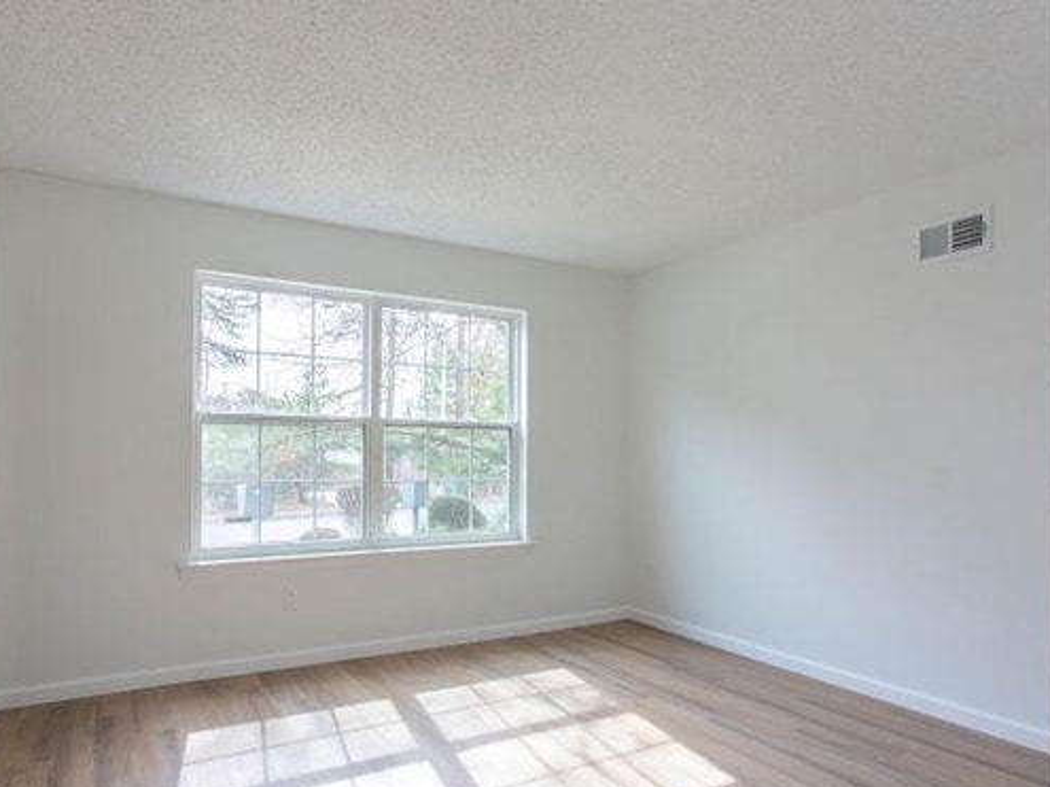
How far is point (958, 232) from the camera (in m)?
3.05
